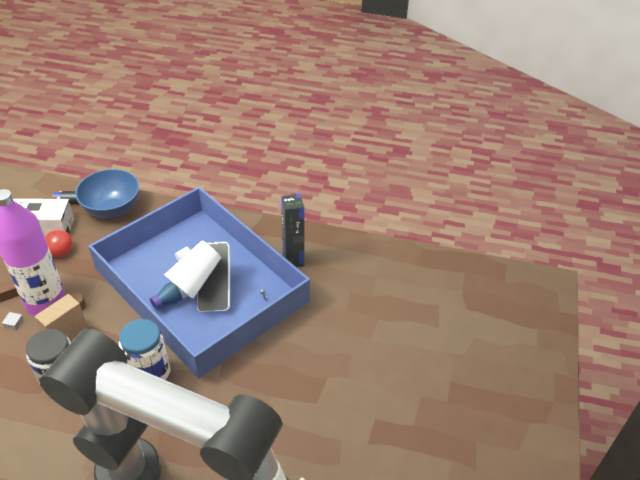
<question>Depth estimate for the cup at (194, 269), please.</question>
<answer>1.45m</answer>
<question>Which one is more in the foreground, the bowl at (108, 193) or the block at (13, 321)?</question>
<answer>the block</answer>
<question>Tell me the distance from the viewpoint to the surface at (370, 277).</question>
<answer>1.60m</answer>
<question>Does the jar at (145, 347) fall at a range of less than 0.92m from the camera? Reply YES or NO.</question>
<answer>NO</answer>
